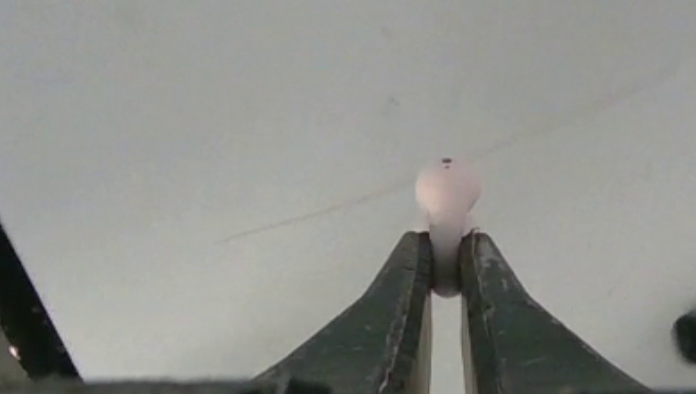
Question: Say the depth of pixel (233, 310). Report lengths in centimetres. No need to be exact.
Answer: I'd estimate 33cm.

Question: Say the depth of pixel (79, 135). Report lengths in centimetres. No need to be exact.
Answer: I'd estimate 33cm.

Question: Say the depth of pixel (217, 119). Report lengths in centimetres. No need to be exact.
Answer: I'd estimate 31cm.

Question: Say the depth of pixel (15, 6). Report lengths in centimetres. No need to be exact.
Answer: I'd estimate 32cm.

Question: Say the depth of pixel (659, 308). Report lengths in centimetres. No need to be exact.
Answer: I'd estimate 27cm.

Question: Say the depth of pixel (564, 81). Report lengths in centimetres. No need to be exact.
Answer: I'd estimate 26cm.

